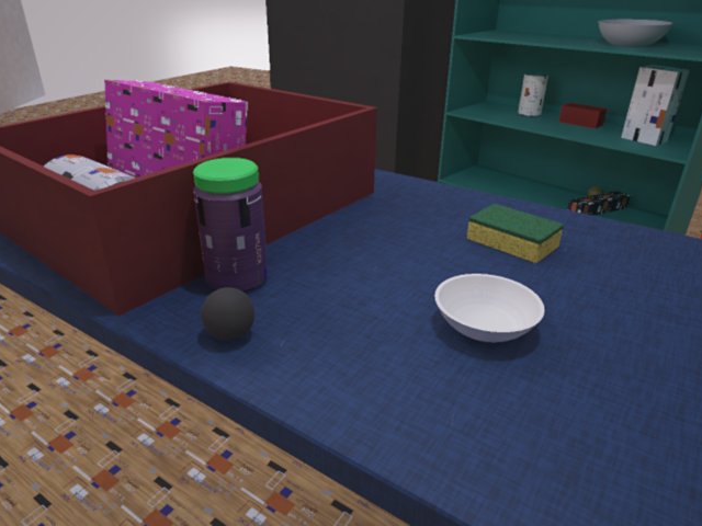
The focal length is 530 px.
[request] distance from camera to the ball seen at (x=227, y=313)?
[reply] 42.8 centimeters
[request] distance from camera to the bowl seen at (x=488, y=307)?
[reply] 49.8 centimeters
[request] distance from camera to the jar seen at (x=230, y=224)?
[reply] 47.7 centimeters
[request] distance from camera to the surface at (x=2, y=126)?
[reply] 61.2 centimeters
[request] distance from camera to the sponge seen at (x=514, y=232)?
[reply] 58.5 centimeters
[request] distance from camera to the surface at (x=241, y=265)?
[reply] 50.1 centimeters
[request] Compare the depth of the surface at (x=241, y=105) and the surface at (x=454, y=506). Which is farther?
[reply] the surface at (x=241, y=105)
